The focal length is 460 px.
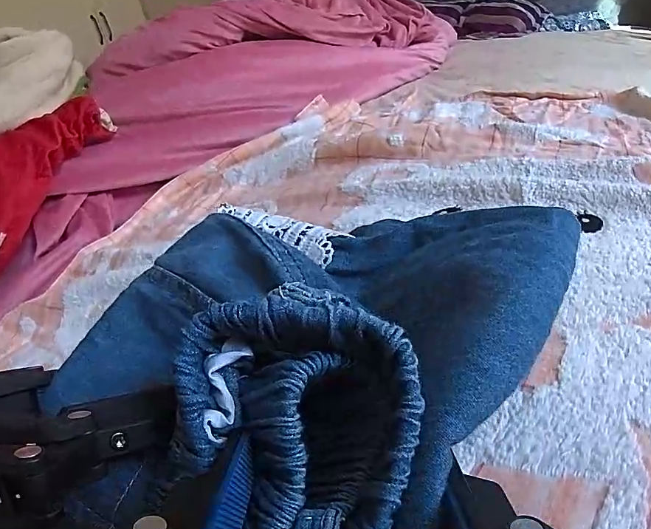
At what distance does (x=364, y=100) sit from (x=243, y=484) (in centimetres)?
85.9

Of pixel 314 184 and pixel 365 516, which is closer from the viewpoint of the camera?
pixel 365 516

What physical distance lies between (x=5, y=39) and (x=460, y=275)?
3.037ft

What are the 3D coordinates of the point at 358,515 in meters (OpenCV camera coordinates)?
(0.007, 0.054, 0.087)

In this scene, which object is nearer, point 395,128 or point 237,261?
point 237,261

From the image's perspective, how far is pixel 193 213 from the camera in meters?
0.566

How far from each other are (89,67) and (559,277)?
36.05 inches

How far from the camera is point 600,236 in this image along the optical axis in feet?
0.913

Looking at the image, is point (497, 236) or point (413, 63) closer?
point (497, 236)

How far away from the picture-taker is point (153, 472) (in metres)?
0.122

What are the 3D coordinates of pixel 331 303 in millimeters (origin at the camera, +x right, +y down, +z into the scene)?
(1, 9, 106)

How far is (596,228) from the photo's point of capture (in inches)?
11.35

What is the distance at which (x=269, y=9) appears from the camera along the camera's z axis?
30.63 inches

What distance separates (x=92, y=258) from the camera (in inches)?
20.36

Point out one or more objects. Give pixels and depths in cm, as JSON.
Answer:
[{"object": "red garment", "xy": [1, 189], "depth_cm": 52.8}]

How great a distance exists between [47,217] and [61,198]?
3.9 centimetres

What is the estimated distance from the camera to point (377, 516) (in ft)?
0.280

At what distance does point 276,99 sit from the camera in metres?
0.750
